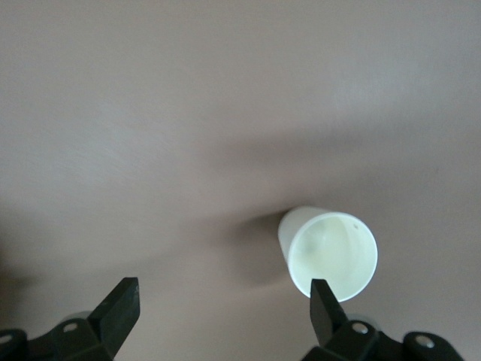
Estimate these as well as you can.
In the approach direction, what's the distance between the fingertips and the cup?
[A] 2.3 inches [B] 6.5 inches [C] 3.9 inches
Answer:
[C] 3.9 inches
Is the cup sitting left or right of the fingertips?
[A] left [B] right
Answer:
[B] right
